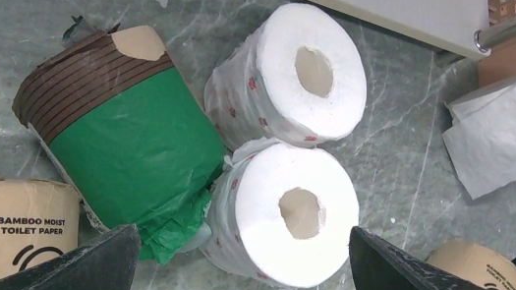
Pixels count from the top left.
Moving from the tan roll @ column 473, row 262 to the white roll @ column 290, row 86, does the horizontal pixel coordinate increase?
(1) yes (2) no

2

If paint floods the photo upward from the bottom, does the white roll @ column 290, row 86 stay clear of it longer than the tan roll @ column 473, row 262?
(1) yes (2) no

1

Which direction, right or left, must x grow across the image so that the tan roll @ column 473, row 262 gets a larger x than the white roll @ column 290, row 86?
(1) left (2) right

2

